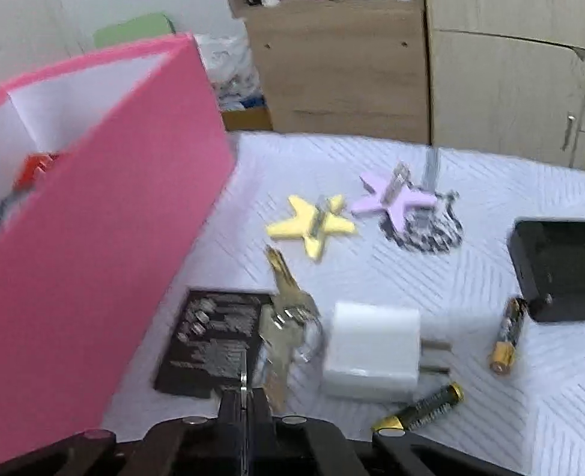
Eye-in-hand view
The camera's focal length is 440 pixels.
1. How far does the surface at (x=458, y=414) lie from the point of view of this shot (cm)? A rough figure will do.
17 centimetres
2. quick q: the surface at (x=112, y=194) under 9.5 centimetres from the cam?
no
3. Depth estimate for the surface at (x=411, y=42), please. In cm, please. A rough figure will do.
98 centimetres
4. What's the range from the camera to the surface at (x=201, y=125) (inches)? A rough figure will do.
11 inches
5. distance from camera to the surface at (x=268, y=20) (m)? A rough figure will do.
1.06 metres
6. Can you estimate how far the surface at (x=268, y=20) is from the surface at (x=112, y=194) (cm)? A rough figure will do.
101 centimetres
